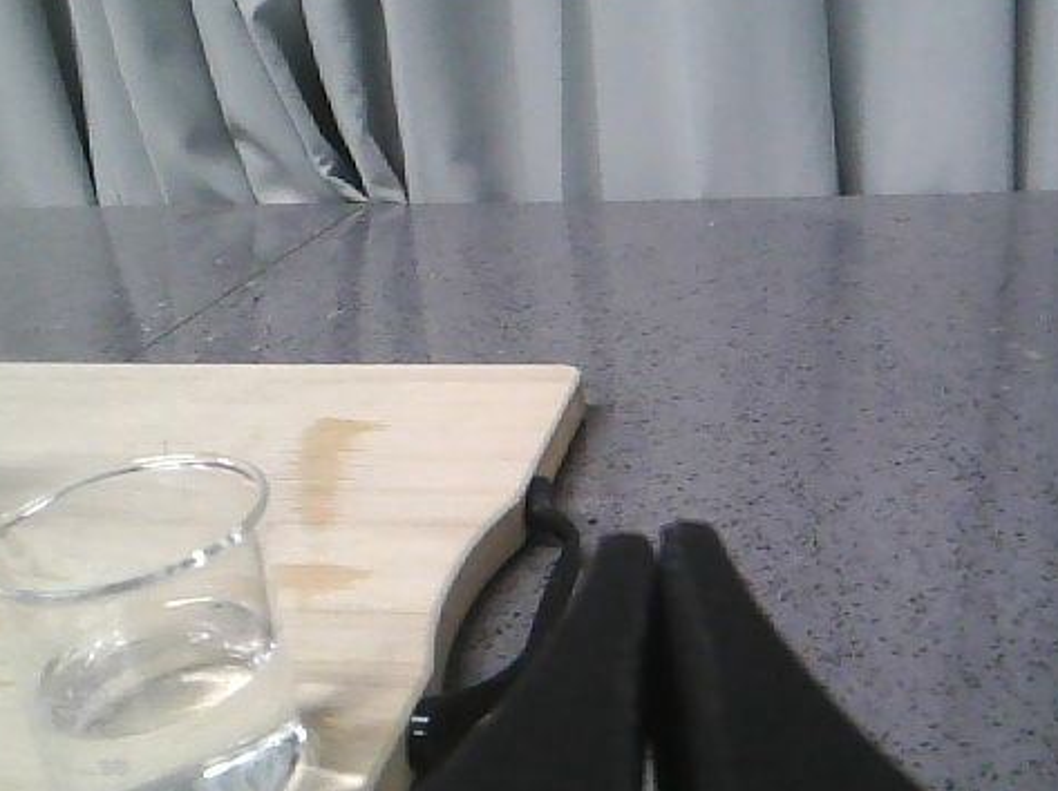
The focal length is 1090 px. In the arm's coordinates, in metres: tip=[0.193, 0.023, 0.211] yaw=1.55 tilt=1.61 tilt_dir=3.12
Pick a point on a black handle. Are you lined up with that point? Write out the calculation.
Black handle: pixel (457, 711)
Spot straight below the gripper: below the image
Offset right in the image ≈ -0.051 m
Offset up in the image ≈ 0.103 m
Image right, in the arm's axes = (cos(yaw), sin(yaw)) = (cos(1.55), sin(1.55)) = (0.021, 1.000)
Image up, in the arm's axes = (-sin(yaw), cos(yaw)) = (-1.000, 0.021)
Move = offset right · image right + offset up · image up = -0.051 · (0.021, 1.000) + 0.103 · (-1.000, 0.021) = (-0.104, -0.049) m
New position = tip + move = (0.193, 0.023) + (-0.104, -0.049) = (0.089, -0.026) m
Length of the move = √((-0.104)² + (-0.049)²) = 0.115 m
Lined up (within 0.02 m)? 0.115 ≥ 0.02, so no
